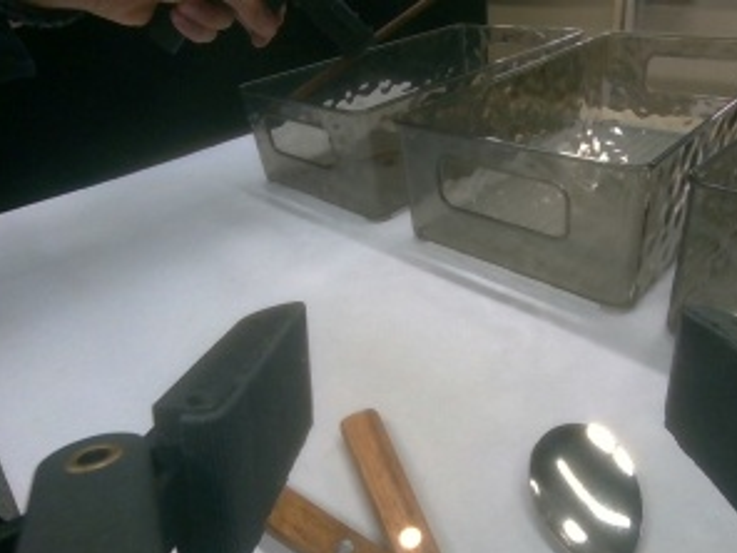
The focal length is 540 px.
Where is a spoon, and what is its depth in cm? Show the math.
Position in the image: (581, 467)
Edges: (539, 510), (641, 510)
Size in the image = 641 - 539 = 102 px
Physical size ≈ 3.3 cm
Distance from the camera = focal length × physical size / size in the image = 540 × 3.3 / 102 = 17.5 cm
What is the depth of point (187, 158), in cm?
52.4
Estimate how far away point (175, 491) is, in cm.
6.3
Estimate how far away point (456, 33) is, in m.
0.567
